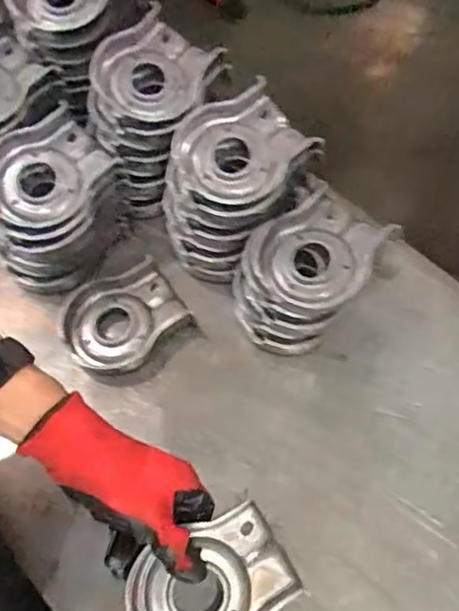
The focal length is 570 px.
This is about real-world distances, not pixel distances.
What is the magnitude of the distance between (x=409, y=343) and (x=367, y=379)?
6.7 cm

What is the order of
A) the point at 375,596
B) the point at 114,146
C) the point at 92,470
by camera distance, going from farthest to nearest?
the point at 114,146, the point at 375,596, the point at 92,470

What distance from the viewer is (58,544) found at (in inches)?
19.08

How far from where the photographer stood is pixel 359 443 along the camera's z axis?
0.516 metres

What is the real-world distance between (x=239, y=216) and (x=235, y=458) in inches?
8.79

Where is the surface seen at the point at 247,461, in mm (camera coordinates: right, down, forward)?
(17, 145, 514)

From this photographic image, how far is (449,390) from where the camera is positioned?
1.797ft

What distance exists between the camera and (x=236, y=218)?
53.5 centimetres

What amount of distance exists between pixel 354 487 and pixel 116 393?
0.786ft

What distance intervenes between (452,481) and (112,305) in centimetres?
37.0

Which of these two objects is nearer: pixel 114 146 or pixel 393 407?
pixel 393 407

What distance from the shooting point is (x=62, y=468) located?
387 mm

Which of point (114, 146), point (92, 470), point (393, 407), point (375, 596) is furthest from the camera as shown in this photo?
point (114, 146)

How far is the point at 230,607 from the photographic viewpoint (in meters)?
0.415

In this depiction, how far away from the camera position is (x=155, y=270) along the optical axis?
617mm

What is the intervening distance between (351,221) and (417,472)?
24.3 centimetres

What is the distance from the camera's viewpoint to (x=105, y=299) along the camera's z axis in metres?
0.597

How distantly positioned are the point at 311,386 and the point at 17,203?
336 millimetres

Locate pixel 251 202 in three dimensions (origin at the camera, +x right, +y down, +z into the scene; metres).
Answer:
(0.020, -0.091, 0.525)

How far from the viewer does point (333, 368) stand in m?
0.560

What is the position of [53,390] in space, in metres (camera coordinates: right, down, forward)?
(-0.117, 0.058, 0.379)

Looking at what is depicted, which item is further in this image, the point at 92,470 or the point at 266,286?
the point at 266,286

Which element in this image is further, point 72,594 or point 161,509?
point 72,594
